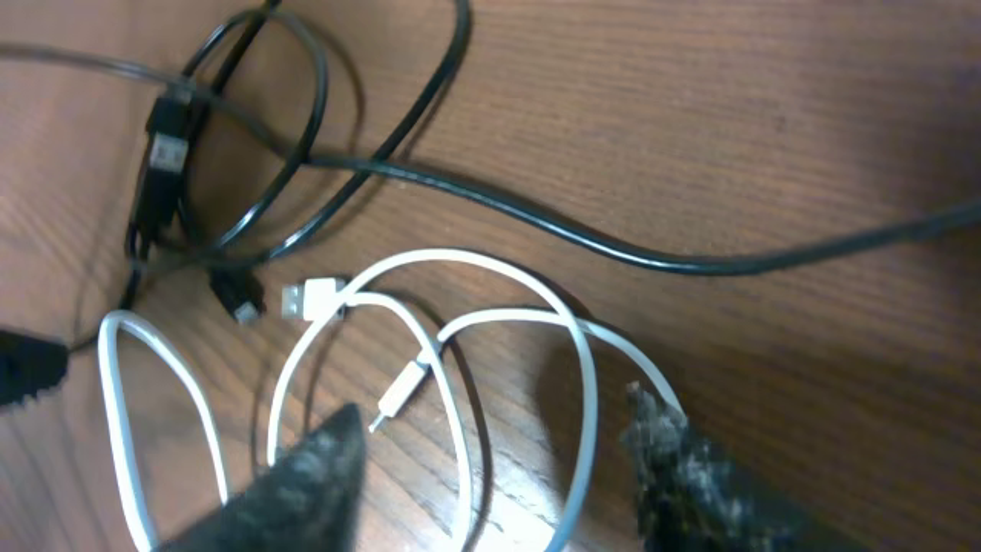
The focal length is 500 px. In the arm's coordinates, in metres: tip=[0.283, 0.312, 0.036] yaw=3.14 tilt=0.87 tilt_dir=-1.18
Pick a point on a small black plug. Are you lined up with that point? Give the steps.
Small black plug: pixel (236, 285)
Going straight down, the gripper lands at: (552, 457)
Error right in the image ≈ -0.122 m
Error up in the image ≈ 0.063 m
Image right, in the arm's axes = (cos(yaw), sin(yaw)) = (cos(3.14), sin(3.14)) = (-1.000, 0.002)
Image up, in the arm's axes = (-sin(yaw), cos(yaw)) = (-0.002, -1.000)
Move = error right × image right + error up × image up = -0.122 × (-1.000, 0.002) + 0.063 × (-0.002, -1.000) = (0.122, -0.063) m
New position = tip + move = (0.283, 0.312) + (0.122, -0.063) = (0.405, 0.249) m
Distance to move = √(0.122² + (-0.063)²) = 0.137 m
Lined up (within 0.02 m)? 0.137 ≥ 0.02, so no
